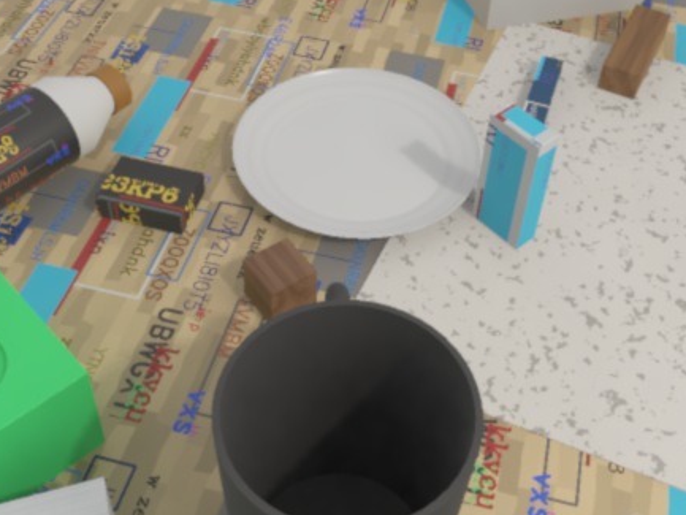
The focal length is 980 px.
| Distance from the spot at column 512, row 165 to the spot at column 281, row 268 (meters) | 0.14m |
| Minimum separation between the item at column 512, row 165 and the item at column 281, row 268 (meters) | 0.11m |
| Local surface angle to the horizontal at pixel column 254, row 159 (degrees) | 21° |
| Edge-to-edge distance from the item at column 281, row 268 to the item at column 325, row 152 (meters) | 0.02m |
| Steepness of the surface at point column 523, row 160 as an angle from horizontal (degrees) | 90° |
